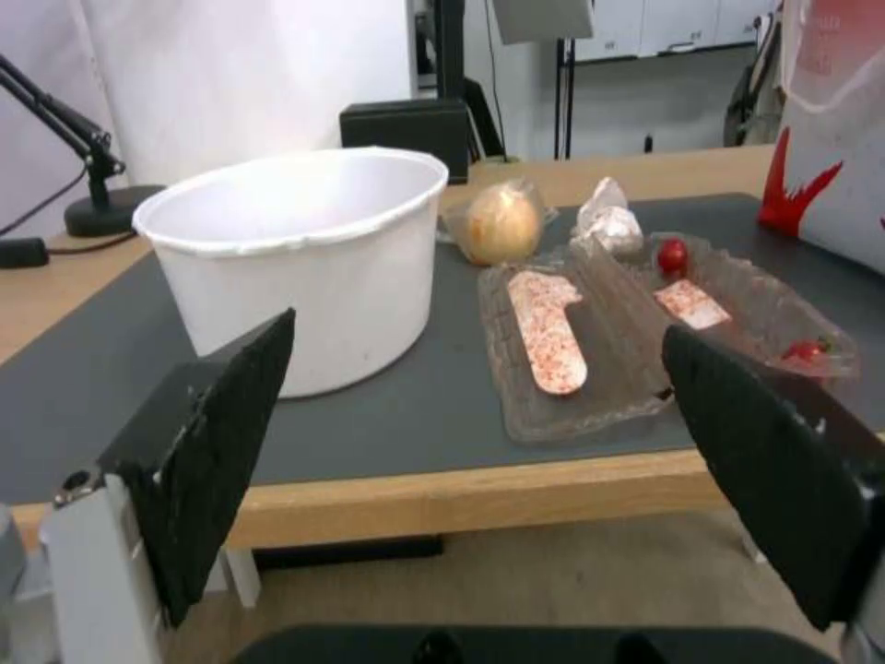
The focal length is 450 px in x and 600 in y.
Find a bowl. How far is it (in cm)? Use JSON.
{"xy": [295, 258], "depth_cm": 25.0}
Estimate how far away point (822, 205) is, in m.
0.414
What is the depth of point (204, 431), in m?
0.080
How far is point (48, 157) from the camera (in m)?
0.763
